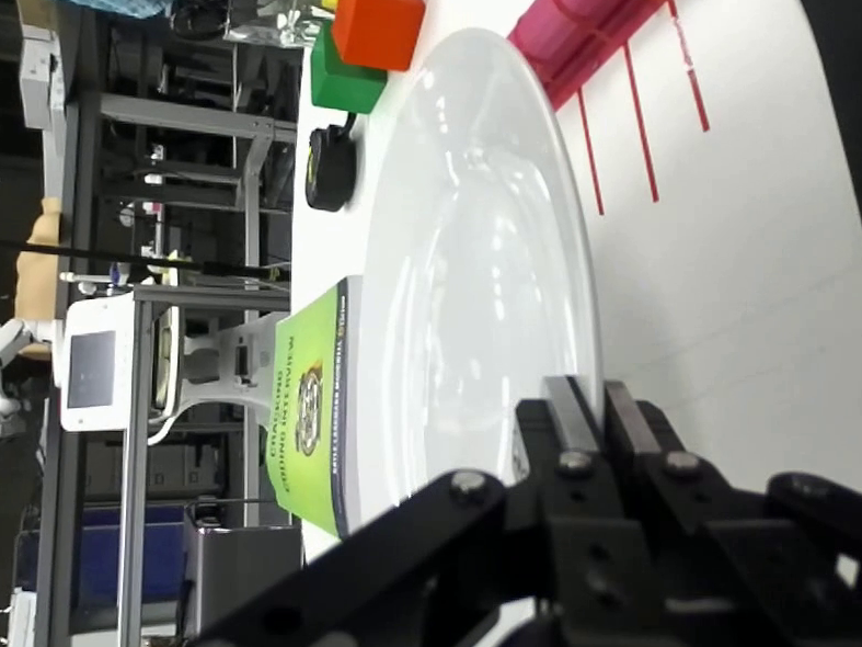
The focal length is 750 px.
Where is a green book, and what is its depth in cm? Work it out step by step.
Location: (310, 450)
Opposite edges: (304, 519), (323, 294)
Size in the image = sqrt((323 - 304)^2 + (519 - 294)^2) = 226 px
Physical size ≈ 18.0 cm
Depth = focal length * physical size / size in the image = 750 * 18.0 / 226 = 59.7 cm
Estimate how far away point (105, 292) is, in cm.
222.7
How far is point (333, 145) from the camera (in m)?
0.661
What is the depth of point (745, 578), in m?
0.092
